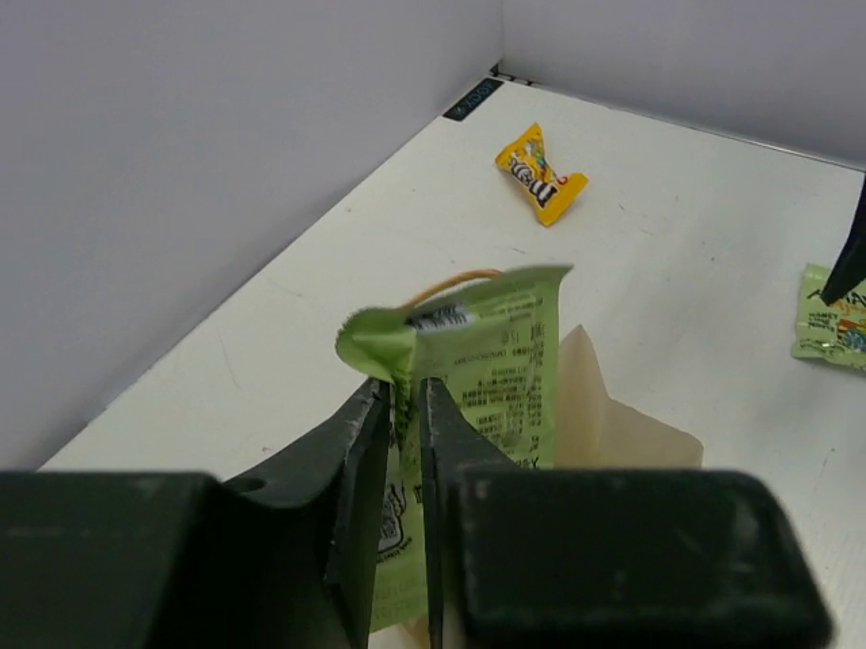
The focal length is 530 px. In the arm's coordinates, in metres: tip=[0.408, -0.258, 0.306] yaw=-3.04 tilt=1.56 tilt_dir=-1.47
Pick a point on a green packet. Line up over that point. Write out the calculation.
Green packet: pixel (485, 337)
Where the gripper would land: (403, 389)
Offset right in the picture ≈ 0.023 m
Offset up in the picture ≈ 0.013 m
Picture right, in the arm's axes = (cos(yaw), sin(yaw)) = (cos(-3.04), sin(-3.04)) = (-0.995, -0.101)
Picture up, in the arm's axes = (-sin(yaw), cos(yaw)) = (0.101, -0.995)
Move = offset right × picture right + offset up × picture up = 0.023 × (-0.995, -0.101) + 0.013 × (0.101, -0.995) = (-0.022, -0.015) m
Goal = tip + move = (0.408, -0.258) + (-0.022, -0.015) = (0.386, -0.273) m
Length of the move = √((-0.022)² + (-0.015)²) = 0.027 m
Lined up already (within 0.02 m)? 0.027 ≥ 0.02, so no
